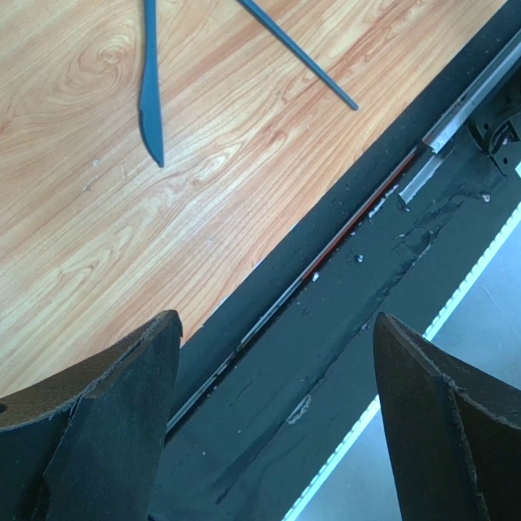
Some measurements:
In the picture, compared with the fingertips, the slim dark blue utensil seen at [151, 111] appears higher.
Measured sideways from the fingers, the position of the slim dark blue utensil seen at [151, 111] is 82 mm left.
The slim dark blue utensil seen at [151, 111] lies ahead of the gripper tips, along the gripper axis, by 187 mm.
